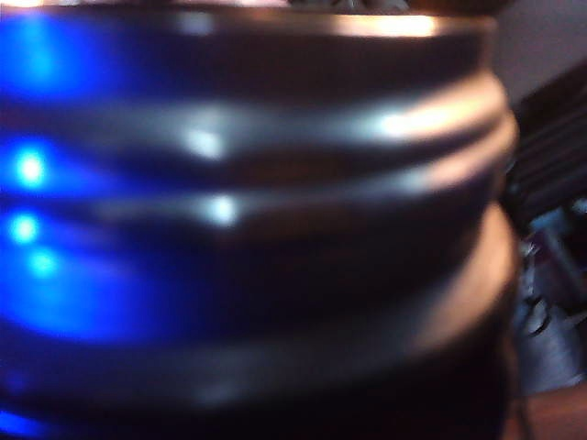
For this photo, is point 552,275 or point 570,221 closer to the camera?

point 552,275

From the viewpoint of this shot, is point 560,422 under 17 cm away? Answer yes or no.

no

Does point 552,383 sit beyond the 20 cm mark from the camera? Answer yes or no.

yes

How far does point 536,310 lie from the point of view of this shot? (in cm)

40.7

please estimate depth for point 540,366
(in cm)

38.7

